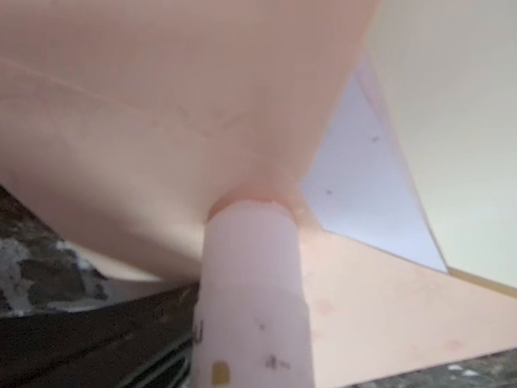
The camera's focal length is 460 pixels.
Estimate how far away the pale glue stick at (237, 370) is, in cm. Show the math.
Actual span ≈ 2.2 cm
Edge pixels: (192, 372), (312, 367)
Apparent span = √((312 − 192)² + (372 − 367)²) = 120 px
Distance from the camera = focal length × actual span / apparent span = 460 × 2.2 / 120 = 8.4 cm
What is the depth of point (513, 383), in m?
0.158
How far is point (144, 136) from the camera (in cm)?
9.9
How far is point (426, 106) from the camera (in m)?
0.090
